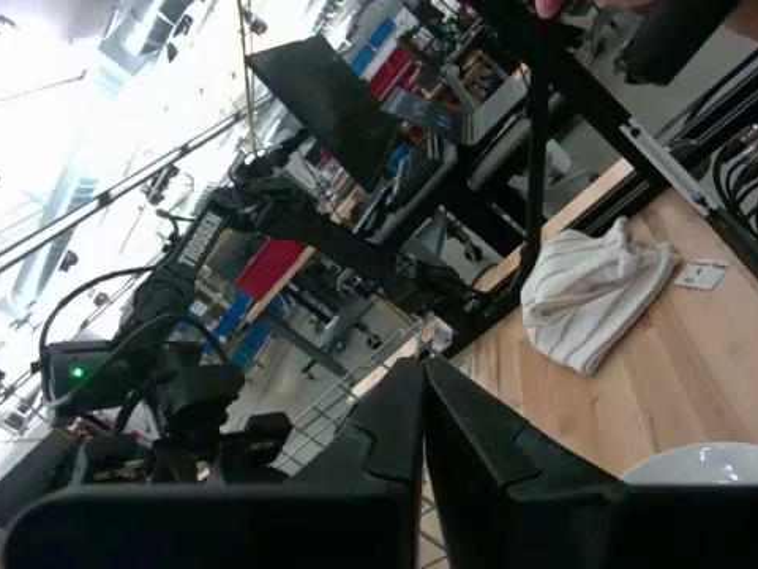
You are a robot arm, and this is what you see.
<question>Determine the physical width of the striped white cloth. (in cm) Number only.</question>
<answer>16.8</answer>
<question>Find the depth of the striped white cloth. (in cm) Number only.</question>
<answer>59.5</answer>
